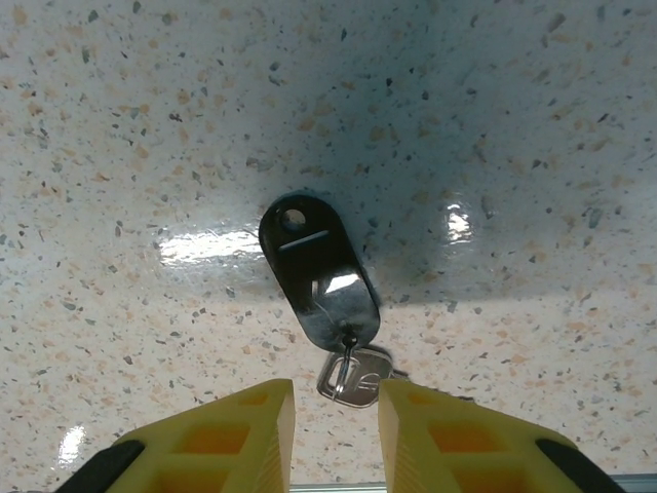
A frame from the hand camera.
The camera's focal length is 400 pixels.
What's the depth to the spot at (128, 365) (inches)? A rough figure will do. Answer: about 5in
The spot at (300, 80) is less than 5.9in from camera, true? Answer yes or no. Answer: yes
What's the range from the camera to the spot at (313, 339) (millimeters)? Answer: about 116mm
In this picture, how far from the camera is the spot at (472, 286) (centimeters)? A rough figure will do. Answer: about 11cm
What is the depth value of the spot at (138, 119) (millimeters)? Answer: about 93mm
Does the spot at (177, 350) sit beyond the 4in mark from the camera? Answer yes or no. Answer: yes
